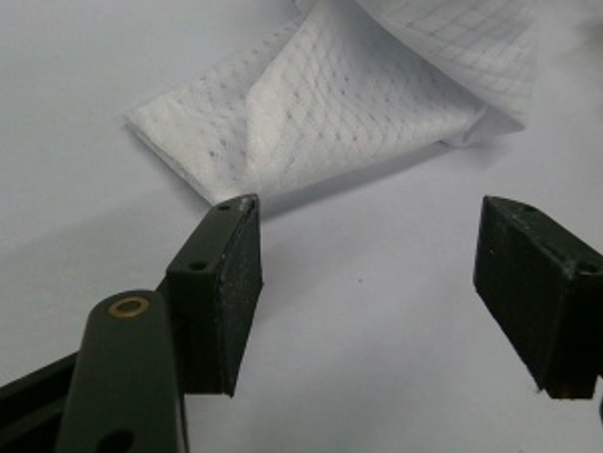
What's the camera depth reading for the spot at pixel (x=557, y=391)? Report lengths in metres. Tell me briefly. 0.073 meters, roughly.
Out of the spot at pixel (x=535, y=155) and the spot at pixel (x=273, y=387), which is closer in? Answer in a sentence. The spot at pixel (x=273, y=387) is nearer.
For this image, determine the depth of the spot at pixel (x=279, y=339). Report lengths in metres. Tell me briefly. About 0.128 meters from the camera.
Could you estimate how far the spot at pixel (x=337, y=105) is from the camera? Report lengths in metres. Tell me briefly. 0.152 meters.
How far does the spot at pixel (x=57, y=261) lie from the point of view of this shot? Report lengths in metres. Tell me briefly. Approximately 0.118 meters.
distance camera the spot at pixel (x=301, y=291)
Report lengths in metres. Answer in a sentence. I'd say 0.135 meters.
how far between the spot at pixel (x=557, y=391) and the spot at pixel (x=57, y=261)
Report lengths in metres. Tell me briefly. Around 0.120 meters.
